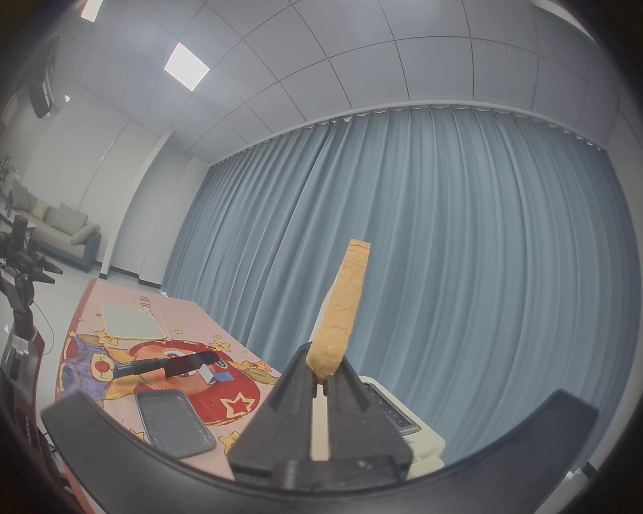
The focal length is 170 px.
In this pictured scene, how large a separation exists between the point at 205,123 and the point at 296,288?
2875 millimetres

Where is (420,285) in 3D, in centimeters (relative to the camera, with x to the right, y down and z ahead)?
(51.6, 15.1, 82.6)

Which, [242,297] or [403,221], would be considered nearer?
[403,221]

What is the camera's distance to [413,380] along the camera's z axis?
0.707 metres

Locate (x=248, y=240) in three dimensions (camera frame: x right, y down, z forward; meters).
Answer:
(-0.677, -0.152, 1.545)

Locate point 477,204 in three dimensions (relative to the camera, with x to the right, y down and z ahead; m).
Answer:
(0.908, -0.302, 0.777)

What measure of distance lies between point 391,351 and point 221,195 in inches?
107.34

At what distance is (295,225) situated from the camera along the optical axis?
4.319ft

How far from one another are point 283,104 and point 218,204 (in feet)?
5.159

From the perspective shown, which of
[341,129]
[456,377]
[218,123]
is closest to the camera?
[456,377]

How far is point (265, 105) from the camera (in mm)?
1592

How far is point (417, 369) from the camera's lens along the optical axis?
71.8 centimetres

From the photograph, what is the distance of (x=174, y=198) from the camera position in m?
2.715

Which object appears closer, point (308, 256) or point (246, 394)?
point (246, 394)

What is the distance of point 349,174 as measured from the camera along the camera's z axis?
48.94 inches

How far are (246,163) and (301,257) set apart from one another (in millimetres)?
1949

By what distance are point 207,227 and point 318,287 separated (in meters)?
2.034

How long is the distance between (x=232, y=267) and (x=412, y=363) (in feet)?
5.370

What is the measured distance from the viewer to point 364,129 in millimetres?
1326

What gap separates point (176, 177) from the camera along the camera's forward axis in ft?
8.967

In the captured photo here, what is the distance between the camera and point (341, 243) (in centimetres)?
112.0

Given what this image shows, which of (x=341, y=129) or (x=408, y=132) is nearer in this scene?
(x=408, y=132)

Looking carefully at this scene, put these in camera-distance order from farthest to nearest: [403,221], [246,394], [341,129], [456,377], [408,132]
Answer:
1. [341,129]
2. [408,132]
3. [403,221]
4. [456,377]
5. [246,394]
